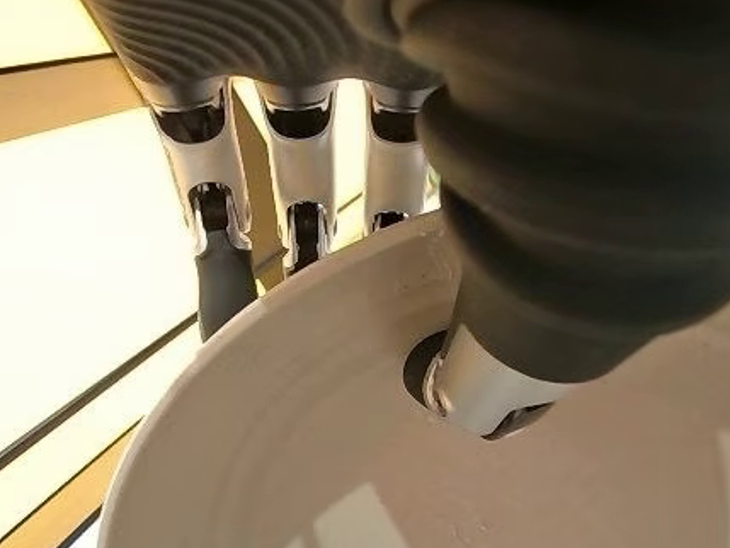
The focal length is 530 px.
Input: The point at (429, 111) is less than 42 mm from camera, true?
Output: no
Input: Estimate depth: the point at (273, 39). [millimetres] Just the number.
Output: 85
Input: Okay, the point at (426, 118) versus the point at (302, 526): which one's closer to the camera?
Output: point at (426, 118)
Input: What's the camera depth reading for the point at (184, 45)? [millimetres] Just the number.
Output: 87
